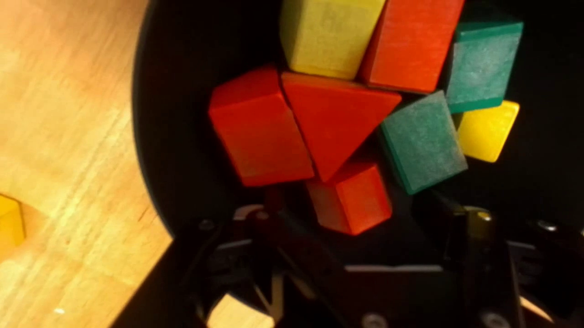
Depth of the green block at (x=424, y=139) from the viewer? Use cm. 13.7 cm
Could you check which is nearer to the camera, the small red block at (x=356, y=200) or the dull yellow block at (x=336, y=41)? the dull yellow block
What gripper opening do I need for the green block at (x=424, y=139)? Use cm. 2.9 cm
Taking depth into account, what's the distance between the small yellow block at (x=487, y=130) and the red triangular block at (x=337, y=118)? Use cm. 7.0 cm
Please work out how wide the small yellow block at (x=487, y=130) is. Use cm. 2.2 cm
